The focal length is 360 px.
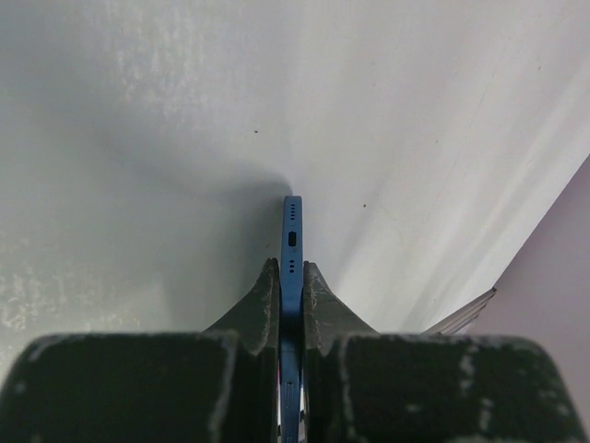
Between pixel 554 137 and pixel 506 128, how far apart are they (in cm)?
13.8

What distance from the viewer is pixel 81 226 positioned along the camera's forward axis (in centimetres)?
10.7

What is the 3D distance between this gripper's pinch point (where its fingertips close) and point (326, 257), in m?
0.063

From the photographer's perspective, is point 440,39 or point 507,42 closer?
point 440,39

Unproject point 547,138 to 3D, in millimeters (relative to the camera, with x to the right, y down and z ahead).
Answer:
(248, -79, 349)

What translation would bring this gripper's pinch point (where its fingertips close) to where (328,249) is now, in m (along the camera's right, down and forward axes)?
(0.020, -0.001, 0.056)

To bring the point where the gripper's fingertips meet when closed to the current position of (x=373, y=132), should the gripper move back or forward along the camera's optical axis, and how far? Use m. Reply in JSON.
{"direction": "forward", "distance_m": 0.021}

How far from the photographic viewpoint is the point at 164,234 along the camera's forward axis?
5.05 inches

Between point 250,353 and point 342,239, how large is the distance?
17.0cm

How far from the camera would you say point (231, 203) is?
14.0cm

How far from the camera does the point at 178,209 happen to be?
4.96 inches

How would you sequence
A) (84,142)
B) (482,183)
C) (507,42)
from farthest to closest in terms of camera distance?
(482,183) > (507,42) > (84,142)

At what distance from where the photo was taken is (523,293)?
66.6cm

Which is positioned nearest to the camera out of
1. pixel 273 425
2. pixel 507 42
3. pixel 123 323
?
pixel 273 425

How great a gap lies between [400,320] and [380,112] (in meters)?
0.293

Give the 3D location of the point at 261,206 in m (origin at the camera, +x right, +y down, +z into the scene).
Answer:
(-0.015, -0.006, 0.151)

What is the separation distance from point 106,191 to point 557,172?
20.95 inches

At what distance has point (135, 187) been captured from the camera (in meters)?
0.111

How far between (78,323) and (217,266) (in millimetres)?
55

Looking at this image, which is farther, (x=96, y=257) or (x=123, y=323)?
(x=123, y=323)

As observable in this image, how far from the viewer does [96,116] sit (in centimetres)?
9.3

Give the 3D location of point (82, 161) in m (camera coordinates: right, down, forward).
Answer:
(-0.058, -0.016, 0.097)

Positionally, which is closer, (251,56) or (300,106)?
(251,56)

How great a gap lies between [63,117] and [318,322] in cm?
8.0

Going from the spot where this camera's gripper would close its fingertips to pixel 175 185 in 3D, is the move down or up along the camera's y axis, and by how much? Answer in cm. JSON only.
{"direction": "up", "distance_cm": 2.9}

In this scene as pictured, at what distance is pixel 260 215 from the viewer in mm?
154

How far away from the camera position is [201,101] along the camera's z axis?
10.8 centimetres
